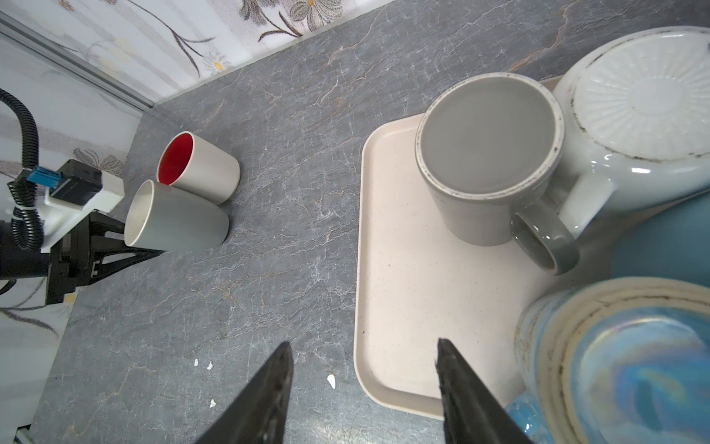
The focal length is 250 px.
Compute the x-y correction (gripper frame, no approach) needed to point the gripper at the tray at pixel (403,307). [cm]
right 4.2 centimeters and down 9.9 centimeters
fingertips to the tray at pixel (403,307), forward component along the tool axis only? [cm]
about 11.7 centimeters
